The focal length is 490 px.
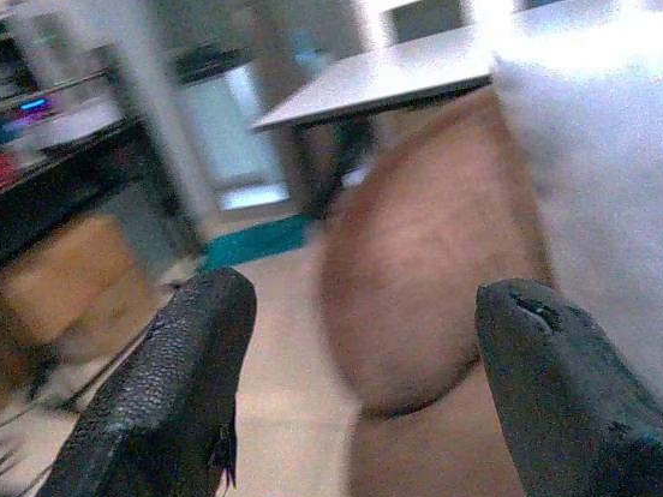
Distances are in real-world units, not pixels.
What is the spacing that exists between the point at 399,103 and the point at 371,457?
0.586 m

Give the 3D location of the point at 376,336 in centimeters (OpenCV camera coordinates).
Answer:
(5.8, 11.3, 62.4)

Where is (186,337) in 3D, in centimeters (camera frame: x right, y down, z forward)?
(-2.1, 1.3, 7.0)

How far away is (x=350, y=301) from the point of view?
0.623m

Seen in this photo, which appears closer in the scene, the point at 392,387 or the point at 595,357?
the point at 595,357

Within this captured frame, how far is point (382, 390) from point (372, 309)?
4.41 inches

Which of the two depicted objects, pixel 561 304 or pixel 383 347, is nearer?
pixel 561 304

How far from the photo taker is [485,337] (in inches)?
4.11

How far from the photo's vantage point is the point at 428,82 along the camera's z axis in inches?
34.55

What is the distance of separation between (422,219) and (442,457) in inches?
11.92

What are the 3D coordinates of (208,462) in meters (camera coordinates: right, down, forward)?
(-0.018, 0.031, 0.070)

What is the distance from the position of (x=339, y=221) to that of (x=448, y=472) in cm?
34.2

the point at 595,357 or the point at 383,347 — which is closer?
the point at 595,357

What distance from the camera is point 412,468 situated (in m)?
0.591

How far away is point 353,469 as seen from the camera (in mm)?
638

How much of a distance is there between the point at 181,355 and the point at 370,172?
26.16 inches

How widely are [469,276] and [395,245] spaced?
0.398 ft

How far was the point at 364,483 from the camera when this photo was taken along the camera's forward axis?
611mm

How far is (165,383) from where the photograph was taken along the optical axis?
0.063m

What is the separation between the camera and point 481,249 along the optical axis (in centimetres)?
68.5

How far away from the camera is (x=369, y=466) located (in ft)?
2.057
